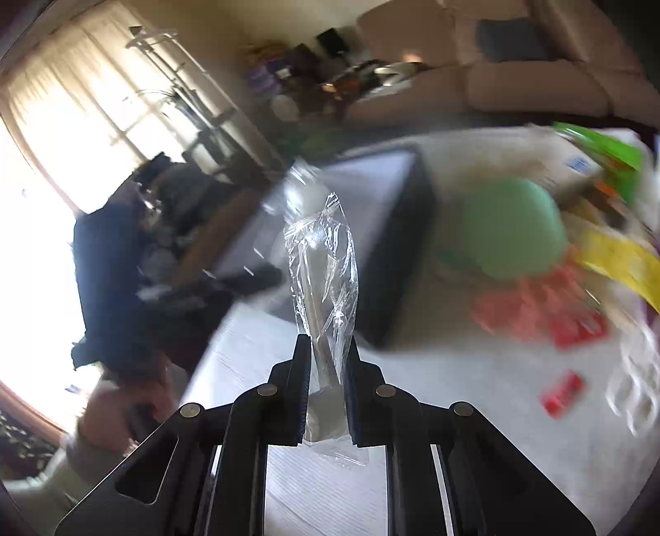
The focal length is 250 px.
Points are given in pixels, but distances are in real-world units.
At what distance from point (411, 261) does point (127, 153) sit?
1.775 meters

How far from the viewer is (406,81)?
0.948 metres

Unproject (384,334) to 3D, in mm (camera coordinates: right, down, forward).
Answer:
(75, 76, 307)

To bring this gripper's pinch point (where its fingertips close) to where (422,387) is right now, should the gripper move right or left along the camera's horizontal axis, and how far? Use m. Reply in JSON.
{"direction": "right", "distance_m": 0.105}

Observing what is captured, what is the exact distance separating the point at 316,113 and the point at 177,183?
0.942 meters

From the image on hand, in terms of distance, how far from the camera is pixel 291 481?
0.239 m

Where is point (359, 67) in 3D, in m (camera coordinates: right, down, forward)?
(0.202, -1.194, 1.102)

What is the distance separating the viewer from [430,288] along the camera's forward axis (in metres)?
0.312

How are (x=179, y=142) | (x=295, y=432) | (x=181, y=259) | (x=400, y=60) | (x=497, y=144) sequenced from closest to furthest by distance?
(x=295, y=432), (x=497, y=144), (x=181, y=259), (x=400, y=60), (x=179, y=142)

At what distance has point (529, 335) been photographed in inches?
7.84

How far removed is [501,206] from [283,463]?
0.439 m

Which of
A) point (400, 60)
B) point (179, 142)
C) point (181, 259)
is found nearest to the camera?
point (181, 259)

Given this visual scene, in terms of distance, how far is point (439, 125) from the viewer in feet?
2.813

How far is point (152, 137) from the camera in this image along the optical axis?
120.3cm

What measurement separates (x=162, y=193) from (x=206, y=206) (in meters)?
0.239

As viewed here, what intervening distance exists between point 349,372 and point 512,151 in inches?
18.13

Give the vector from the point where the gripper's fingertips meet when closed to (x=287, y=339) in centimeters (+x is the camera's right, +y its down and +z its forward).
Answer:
(-6.0, 7.0, 26.7)

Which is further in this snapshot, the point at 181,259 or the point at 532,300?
the point at 181,259

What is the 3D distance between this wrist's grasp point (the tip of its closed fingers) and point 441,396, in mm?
180

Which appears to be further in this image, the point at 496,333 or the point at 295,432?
the point at 496,333

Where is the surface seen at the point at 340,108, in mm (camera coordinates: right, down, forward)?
(87, -853, 1113)

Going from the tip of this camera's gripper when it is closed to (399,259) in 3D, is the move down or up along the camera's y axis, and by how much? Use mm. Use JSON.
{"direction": "up", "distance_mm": 54}

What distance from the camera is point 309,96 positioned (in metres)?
1.546

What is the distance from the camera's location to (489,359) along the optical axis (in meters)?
0.216

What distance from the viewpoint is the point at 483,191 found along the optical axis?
0.903 ft

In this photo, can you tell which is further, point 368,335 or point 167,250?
point 167,250

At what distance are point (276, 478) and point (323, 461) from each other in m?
0.079
